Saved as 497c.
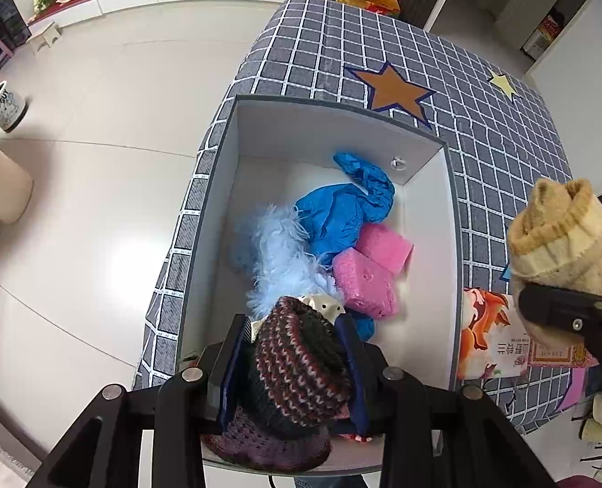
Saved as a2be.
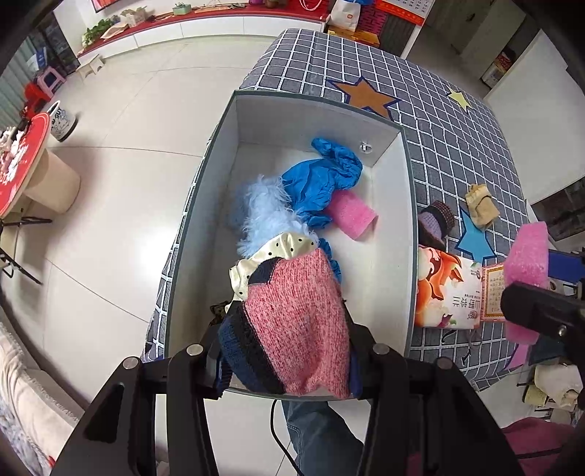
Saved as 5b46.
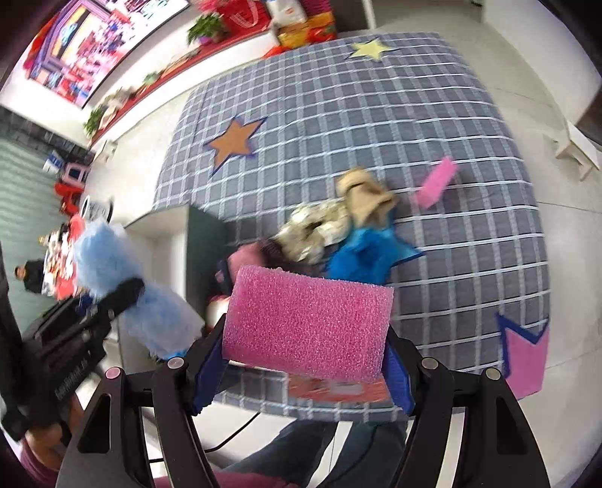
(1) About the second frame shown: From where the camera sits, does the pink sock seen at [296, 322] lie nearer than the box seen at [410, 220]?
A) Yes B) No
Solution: A
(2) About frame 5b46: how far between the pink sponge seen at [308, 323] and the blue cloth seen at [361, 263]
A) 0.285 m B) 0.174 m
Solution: B
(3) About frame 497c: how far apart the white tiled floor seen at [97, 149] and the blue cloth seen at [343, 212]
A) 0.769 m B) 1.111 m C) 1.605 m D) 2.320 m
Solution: B
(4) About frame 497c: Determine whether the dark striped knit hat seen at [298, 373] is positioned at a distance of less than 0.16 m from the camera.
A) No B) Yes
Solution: B
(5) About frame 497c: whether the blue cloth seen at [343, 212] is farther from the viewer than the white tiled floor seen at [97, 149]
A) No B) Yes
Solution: A
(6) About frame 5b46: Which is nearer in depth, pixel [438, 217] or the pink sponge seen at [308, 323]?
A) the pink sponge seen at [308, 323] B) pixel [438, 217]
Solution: A
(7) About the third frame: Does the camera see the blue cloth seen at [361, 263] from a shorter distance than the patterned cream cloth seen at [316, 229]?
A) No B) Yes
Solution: B
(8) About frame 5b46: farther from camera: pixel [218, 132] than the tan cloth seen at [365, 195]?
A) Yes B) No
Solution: A
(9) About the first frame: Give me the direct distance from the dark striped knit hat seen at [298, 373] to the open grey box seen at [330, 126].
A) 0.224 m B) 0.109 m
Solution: A
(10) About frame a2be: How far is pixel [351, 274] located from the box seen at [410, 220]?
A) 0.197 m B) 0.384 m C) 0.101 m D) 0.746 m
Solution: C
